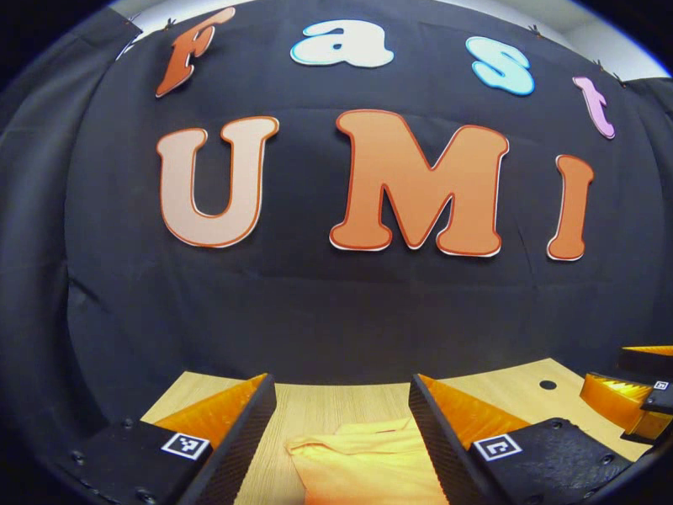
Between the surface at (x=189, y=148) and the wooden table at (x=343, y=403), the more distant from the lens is the wooden table at (x=343, y=403).
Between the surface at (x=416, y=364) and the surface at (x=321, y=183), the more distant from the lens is the surface at (x=416, y=364).
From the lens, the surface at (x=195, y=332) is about 546 millimetres away.
